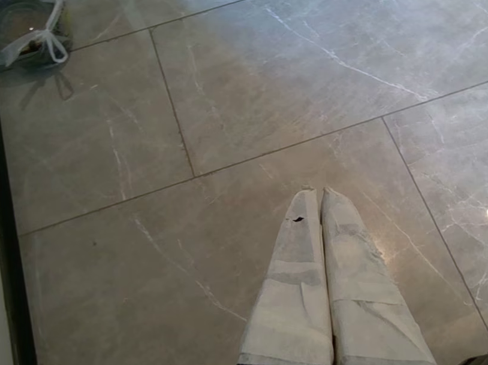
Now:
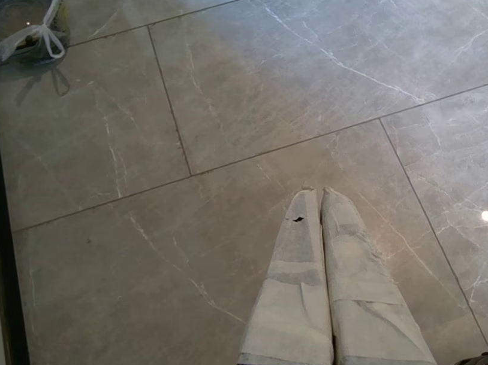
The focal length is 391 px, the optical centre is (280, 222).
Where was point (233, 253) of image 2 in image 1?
[238, 254]
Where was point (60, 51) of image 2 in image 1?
[63, 55]
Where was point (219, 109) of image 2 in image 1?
[221, 110]
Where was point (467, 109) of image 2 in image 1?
[471, 106]
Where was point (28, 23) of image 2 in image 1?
[31, 28]
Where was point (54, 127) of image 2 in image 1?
[59, 131]
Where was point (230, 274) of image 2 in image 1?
[235, 275]
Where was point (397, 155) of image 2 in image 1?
[401, 154]
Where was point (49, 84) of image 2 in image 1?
[53, 88]
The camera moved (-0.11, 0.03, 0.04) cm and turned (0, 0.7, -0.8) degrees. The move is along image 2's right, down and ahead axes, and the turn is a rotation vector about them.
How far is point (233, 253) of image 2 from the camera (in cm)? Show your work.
Same point in image 1: (238, 254)
Lens distortion: small
Corrected for the turn = (238, 254) rotated by (0, -0.7, 0.8) degrees = (233, 253)
Disparity in x = 233 - 233 = 0 px, too small to triangulate
Estimated depth ~ 73.7 cm
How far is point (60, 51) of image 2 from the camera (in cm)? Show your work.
Same point in image 1: (63, 55)
Lens distortion: small
Corrected for the turn = (63, 55) rotated by (0, -0.7, 0.8) degrees = (59, 51)
Disparity in x = 59 - 60 = -1 px, too small to triangulate
Estimated depth ~ 76.8 cm
